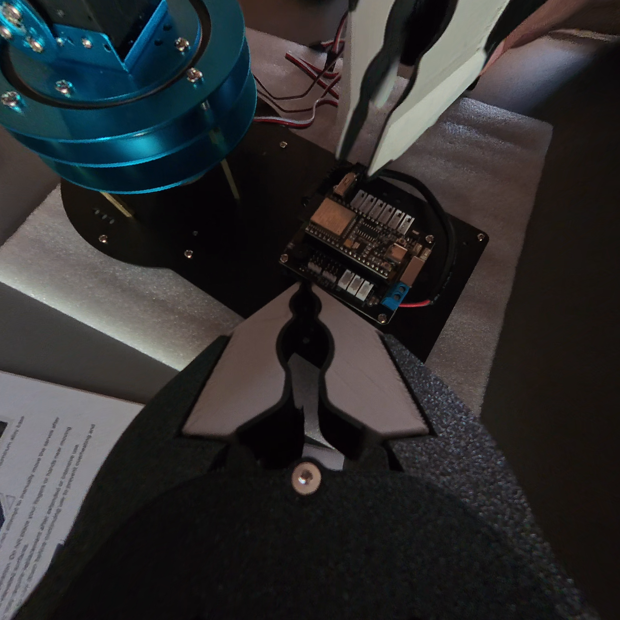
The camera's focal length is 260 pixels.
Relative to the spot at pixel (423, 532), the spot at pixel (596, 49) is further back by 187 mm.
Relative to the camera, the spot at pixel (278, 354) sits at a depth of 86 mm.
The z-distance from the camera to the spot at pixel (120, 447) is 60 mm.
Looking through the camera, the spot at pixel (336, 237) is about 131 mm away.
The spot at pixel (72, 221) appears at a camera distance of 168 mm.
